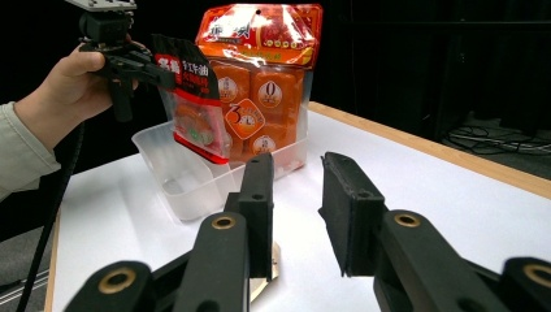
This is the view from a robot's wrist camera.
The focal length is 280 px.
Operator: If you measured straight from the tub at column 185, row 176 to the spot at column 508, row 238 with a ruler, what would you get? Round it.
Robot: Somewhere around 43 cm.
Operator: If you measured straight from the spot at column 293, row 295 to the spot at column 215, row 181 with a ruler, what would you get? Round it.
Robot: Somewhere around 16 cm.
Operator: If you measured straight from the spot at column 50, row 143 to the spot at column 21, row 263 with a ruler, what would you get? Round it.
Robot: Somewhere around 133 cm.
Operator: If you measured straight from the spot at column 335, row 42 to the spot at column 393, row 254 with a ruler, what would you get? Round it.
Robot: Somewhere around 157 cm.
